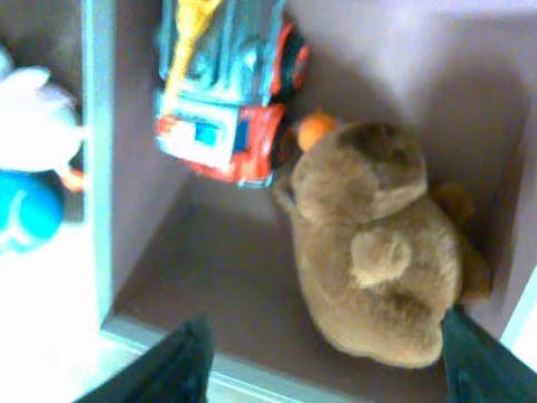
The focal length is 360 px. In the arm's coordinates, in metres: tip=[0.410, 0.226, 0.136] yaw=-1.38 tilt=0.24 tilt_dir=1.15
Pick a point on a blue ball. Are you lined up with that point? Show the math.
Blue ball: at (11, 203)
Where the gripper would land: (350, 234)
Gap right in the image ≈ -0.228 m
Gap up in the image ≈ -0.010 m (measured in the arm's xy plane; from this camera angle, the point appears above the landing spot)
Image right, in the arm's axes = (cos(yaw), sin(yaw)) = (cos(-1.38), sin(-1.38)) = (0.190, -0.982)
Image up, in the arm's axes = (-sin(yaw), cos(yaw)) = (0.982, 0.190)
Move = gap right × image right + gap up × image up = -0.228 × (0.190, -0.982) + (-0.010) × (0.982, 0.190) = (-0.053, 0.222) m
Target = tip + move = (0.410, 0.226) + (-0.053, 0.222) = (0.357, 0.448) m
Length of the move = √((-0.053)² + 0.222²) = 0.228 m
Lined up (within 0.02 m)? 0.228 ≥ 0.02, so no
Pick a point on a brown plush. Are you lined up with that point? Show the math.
Brown plush: at (389, 263)
Where the gripper would land: (350, 234)
Gap right in the image ≈ 0.019 m
Gap up in the image ≈ -0.009 m
Image right, in the arm's axes = (cos(yaw), sin(yaw)) = (cos(-1.38), sin(-1.38)) = (0.190, -0.982)
Image up, in the arm's axes = (-sin(yaw), cos(yaw)) = (0.982, 0.190)
Move = gap right × image right + gap up × image up = 0.019 × (0.190, -0.982) + (-0.009) × (0.982, 0.190) = (-0.005, -0.020) m
Target = tip + move = (0.410, 0.226) + (-0.005, -0.020) = (0.405, 0.206) m
Length of the move = √((-0.005)² + (-0.020)²) = 0.021 m
Lined up (within 0.02 m)? 0.021 ≥ 0.02, so no
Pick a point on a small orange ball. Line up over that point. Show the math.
Small orange ball: at (317, 124)
Where the gripper would land: (350, 234)
Gap right in the image ≈ -0.024 m
Gap up in the image ≈ 0.043 m
Image right, in the arm's axes = (cos(yaw), sin(yaw)) = (cos(-1.38), sin(-1.38)) = (0.190, -0.982)
Image up, in the arm's axes = (-sin(yaw), cos(yaw)) = (0.982, 0.190)
Move = gap right × image right + gap up × image up = -0.024 × (0.190, -0.982) + 0.043 × (0.982, 0.190) = (0.038, 0.032) m
Target = tip + move = (0.410, 0.226) + (0.038, 0.032) = (0.448, 0.258) m
Length of the move = √(0.038² + 0.032²) = 0.050 m
Lined up before the move (within 0.02 m)? 0.050 ≥ 0.02, so no
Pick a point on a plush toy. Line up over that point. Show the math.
Plush toy: at (19, 108)
Where the gripper would land: (350, 234)
Gap right in the image ≈ -0.210 m
Gap up in the image ≈ 0.052 m
Image right, in the arm's axes = (cos(yaw), sin(yaw)) = (cos(-1.38), sin(-1.38)) = (0.190, -0.982)
Image up, in the arm's axes = (-sin(yaw), cos(yaw)) = (0.982, 0.190)
Move = gap right × image right + gap up × image up = -0.210 × (0.190, -0.982) + 0.052 × (0.982, 0.190) = (0.011, 0.216) m
Target = tip + move = (0.410, 0.226) + (0.011, 0.216) = (0.421, 0.442) m
Length of the move = √(0.011² + 0.216²) = 0.216 m
Lined up before the move (within 0.02 m)? 0.216 ≥ 0.02, so no
